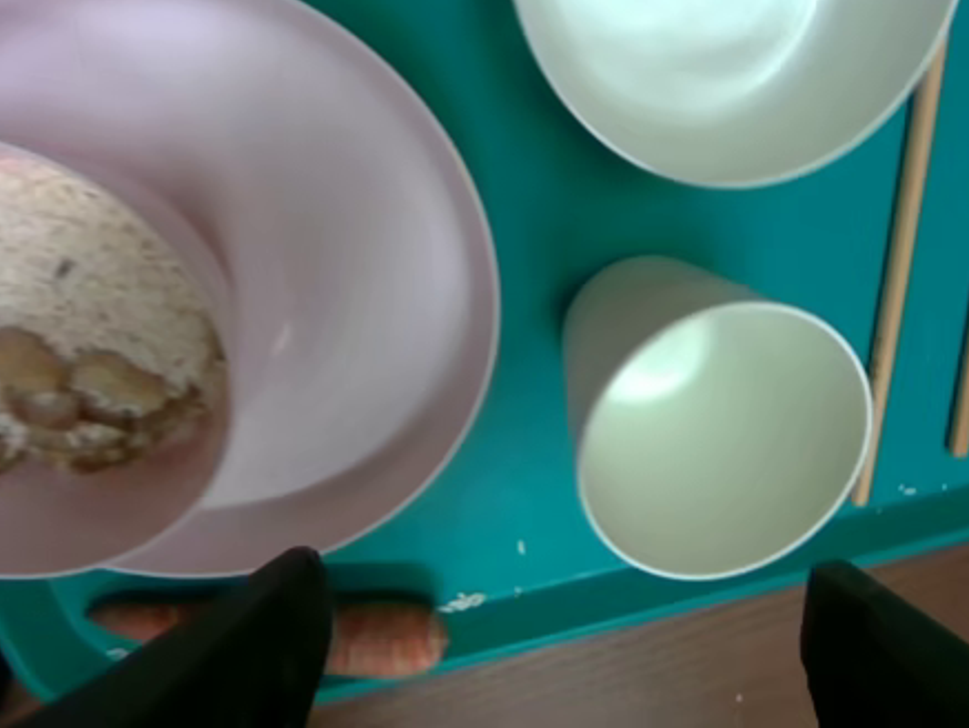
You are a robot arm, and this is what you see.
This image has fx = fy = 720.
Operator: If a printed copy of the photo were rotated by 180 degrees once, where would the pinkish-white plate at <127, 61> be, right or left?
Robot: right
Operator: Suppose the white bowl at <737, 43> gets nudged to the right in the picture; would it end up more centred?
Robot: no
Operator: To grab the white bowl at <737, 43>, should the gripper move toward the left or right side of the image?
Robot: right
